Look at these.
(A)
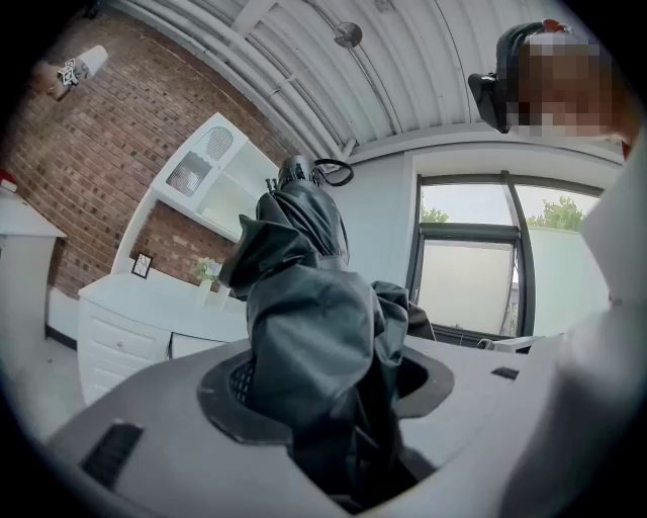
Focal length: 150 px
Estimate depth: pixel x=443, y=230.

114 cm.

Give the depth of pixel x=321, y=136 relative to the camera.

140 cm.

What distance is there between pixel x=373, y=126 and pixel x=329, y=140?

61 cm.

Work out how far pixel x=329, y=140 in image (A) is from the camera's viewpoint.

138 cm.

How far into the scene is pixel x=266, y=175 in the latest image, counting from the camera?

122 cm.

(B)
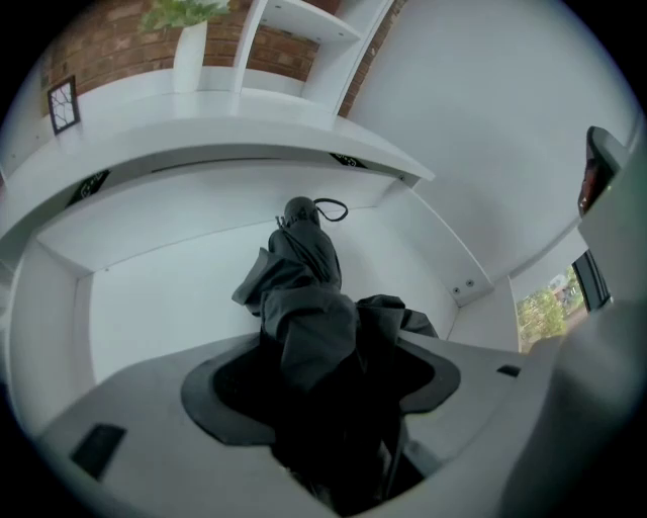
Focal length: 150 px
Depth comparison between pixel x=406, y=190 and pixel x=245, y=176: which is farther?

Pixel x=406, y=190.

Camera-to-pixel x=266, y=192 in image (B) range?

15 cm.

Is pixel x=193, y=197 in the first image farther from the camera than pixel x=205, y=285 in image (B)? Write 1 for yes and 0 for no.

1

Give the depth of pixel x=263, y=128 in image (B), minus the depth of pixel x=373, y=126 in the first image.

-135 cm.

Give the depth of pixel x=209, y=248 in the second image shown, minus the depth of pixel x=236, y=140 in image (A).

-69 cm.

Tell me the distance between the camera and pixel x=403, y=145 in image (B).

54 cm.

